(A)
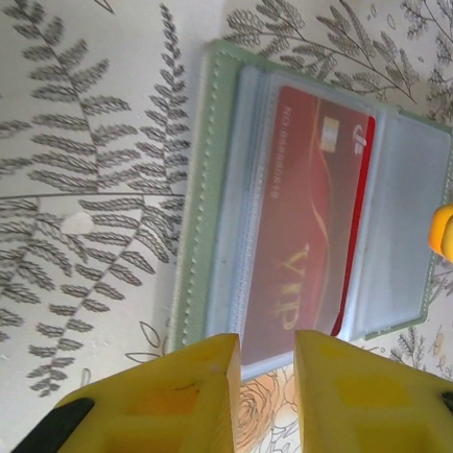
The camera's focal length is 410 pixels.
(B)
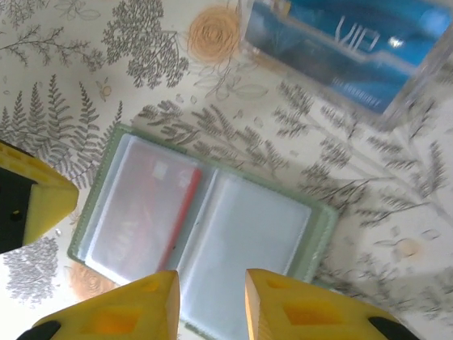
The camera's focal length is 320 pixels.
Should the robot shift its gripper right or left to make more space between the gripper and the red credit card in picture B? Right.
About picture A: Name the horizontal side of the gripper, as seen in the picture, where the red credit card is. Right.
